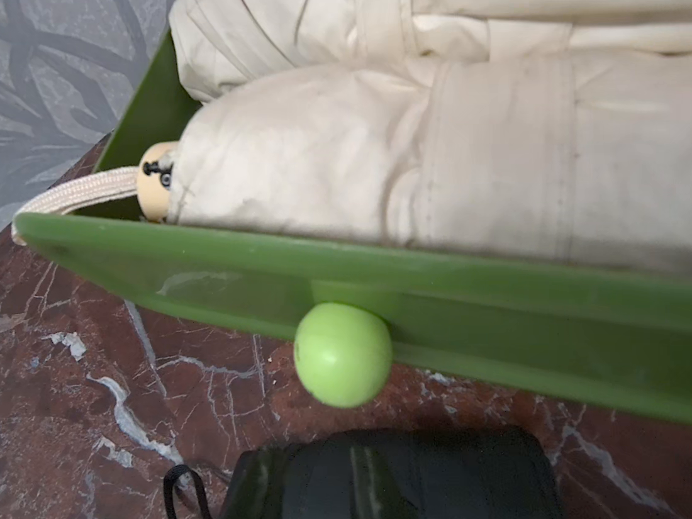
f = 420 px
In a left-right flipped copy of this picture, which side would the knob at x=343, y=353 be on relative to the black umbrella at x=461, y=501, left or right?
right
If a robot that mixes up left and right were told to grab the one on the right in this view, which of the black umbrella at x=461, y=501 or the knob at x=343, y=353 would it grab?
the knob
